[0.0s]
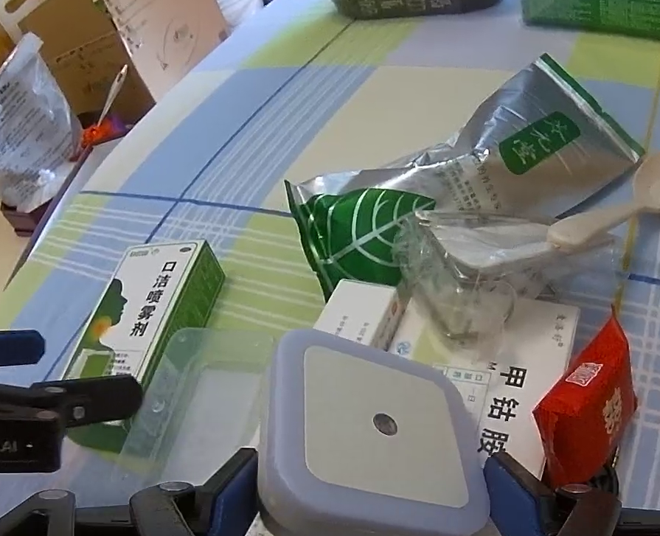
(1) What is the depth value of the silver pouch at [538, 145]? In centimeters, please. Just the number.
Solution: 25.4
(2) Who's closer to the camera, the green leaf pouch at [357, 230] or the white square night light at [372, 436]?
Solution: white square night light
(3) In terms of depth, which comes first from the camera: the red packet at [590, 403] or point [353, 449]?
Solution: point [353, 449]
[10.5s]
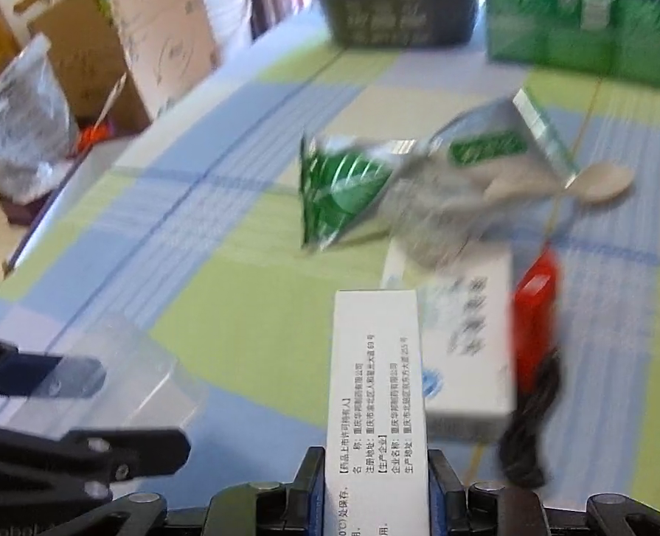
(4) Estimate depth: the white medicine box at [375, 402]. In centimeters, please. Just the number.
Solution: 12.9
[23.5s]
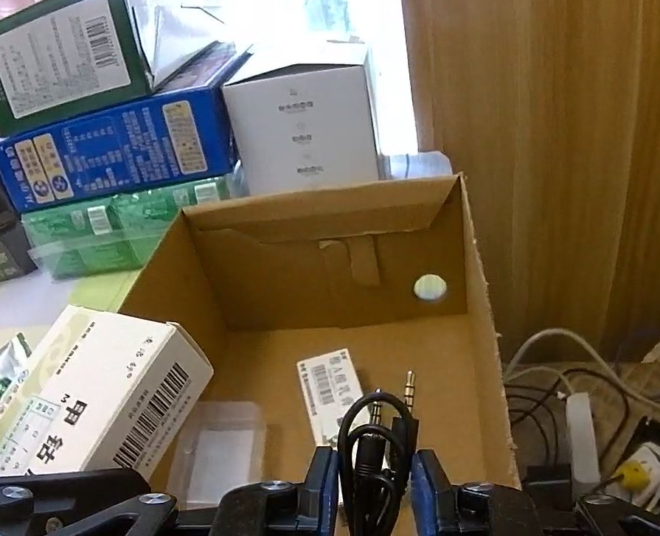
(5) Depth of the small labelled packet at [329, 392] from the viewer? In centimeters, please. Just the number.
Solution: 37.0
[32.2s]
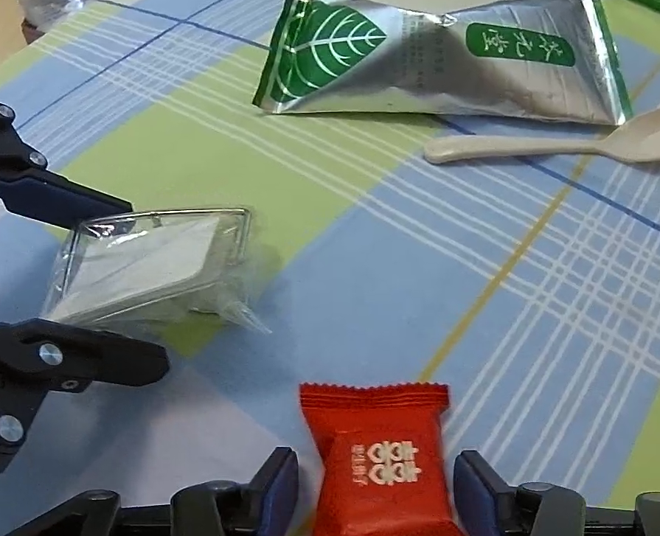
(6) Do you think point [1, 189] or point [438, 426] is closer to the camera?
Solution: point [438, 426]
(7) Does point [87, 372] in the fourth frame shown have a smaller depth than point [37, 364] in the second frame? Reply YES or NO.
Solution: YES
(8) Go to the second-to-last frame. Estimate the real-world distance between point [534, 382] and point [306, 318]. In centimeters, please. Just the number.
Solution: 44.5
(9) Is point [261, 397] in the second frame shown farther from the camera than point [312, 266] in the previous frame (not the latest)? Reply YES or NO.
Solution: NO
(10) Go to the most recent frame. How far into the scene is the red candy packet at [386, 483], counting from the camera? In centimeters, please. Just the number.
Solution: 12.7
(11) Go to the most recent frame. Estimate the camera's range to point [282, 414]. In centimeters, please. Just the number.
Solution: 17.9
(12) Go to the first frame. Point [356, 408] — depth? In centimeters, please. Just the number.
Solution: 12.9
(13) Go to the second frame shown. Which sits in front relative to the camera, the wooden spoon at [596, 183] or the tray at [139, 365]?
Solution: tray
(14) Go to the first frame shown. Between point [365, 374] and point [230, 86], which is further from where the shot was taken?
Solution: point [230, 86]
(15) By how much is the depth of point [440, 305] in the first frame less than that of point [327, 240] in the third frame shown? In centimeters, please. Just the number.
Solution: 19.8
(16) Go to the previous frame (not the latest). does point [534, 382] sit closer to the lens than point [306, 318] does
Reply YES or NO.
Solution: NO
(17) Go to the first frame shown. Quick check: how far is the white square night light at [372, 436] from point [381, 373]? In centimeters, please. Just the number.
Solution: 2.1
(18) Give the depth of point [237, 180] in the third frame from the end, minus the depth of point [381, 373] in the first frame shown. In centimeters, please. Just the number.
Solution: 31.1
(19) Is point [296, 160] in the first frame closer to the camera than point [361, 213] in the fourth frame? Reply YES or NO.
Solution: NO
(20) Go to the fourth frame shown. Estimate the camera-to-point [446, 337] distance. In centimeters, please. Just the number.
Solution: 19.3
